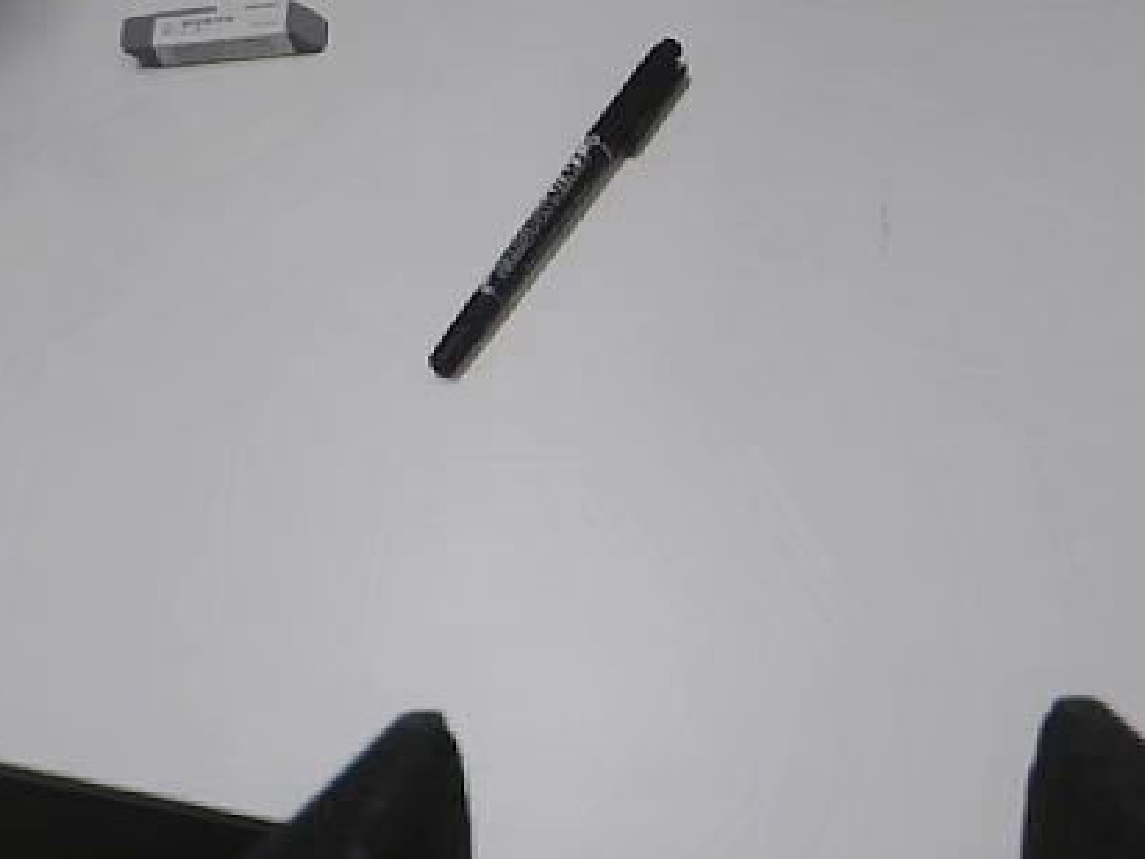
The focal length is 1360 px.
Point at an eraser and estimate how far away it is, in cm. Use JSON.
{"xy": [212, 34], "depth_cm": 44.4}
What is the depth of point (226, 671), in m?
0.35
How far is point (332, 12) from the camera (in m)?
0.46
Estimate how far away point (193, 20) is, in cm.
44.7
